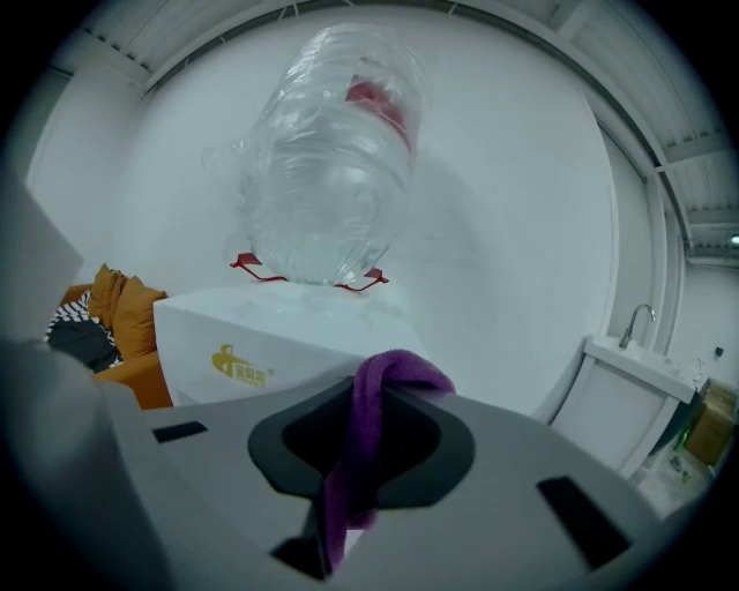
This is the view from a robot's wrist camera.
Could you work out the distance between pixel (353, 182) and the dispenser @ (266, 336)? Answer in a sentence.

The distance of pixel (353, 182) from the dispenser @ (266, 336) is about 15.4 cm.

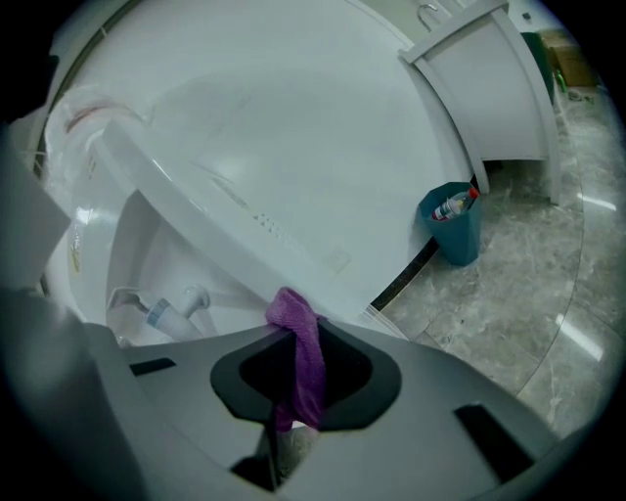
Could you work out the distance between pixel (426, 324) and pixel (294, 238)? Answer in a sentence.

The distance of pixel (426, 324) from pixel (294, 238) is about 57.6 cm.

